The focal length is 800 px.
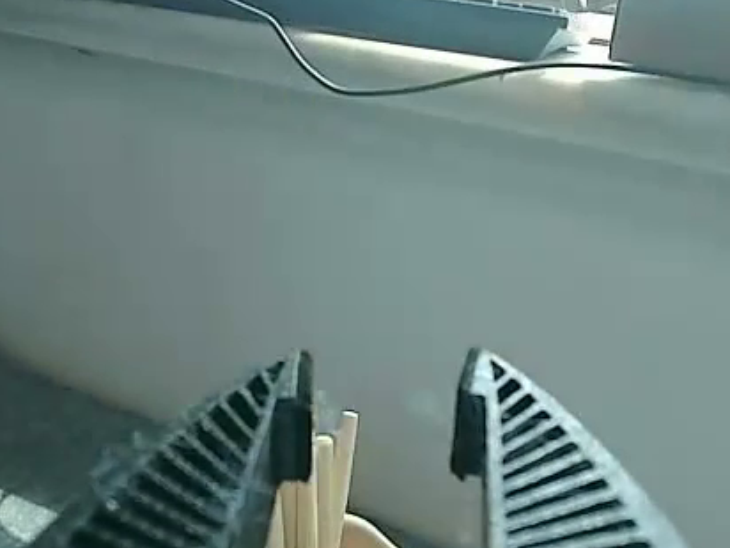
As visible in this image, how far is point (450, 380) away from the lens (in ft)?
1.43

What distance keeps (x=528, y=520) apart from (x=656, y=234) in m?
0.30

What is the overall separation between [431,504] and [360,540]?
24.8 cm

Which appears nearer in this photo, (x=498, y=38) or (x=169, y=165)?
(x=498, y=38)

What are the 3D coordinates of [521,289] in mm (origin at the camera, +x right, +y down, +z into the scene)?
(79, 8, 402)

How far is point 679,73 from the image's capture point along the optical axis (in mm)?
323

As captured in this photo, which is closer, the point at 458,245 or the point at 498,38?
the point at 498,38

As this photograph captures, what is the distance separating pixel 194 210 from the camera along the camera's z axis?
0.49m

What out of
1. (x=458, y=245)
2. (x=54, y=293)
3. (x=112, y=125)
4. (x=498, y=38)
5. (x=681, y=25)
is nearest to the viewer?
(x=681, y=25)

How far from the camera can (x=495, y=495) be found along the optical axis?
94mm

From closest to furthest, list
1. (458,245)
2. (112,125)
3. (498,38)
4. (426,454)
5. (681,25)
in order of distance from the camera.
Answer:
(681,25) < (498,38) < (458,245) < (426,454) < (112,125)

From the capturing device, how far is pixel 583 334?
392 mm

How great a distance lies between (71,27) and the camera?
1.526 ft

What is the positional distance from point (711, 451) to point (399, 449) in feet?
0.55

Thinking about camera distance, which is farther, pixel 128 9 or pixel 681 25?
pixel 128 9

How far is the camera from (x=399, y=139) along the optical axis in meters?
0.41

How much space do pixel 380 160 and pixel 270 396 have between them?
0.31m

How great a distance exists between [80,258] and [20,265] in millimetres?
65

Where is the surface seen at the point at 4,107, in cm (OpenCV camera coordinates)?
(-25.2, -11.7, 55.5)

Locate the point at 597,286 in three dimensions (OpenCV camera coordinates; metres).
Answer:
(0.111, 0.006, 0.382)

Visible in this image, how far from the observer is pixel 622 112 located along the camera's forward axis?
327mm

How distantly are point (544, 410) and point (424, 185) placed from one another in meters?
0.31

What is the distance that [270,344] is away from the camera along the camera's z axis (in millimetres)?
494
